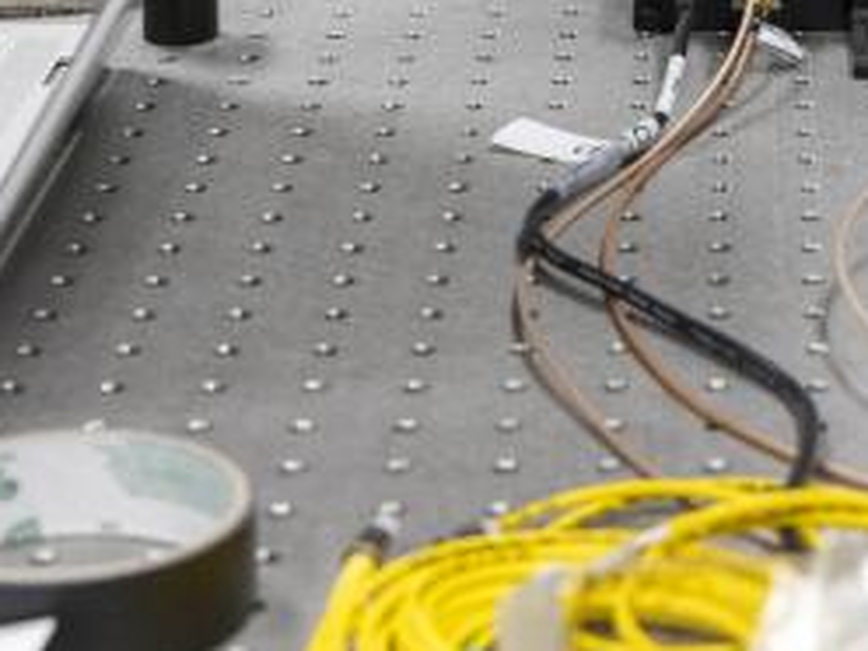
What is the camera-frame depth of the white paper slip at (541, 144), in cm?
114.4
